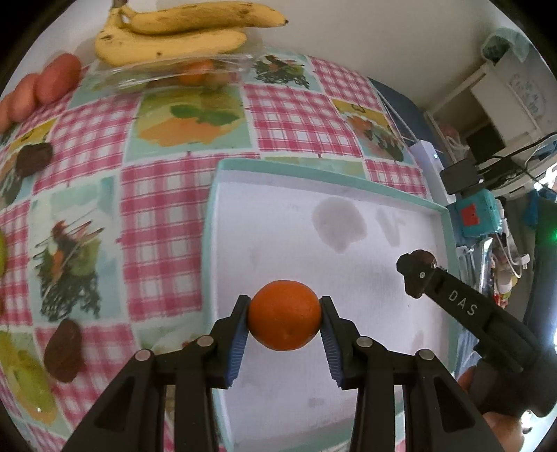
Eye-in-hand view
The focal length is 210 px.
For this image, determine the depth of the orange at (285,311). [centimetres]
around 9.5 cm
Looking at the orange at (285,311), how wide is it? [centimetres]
around 3.6 cm
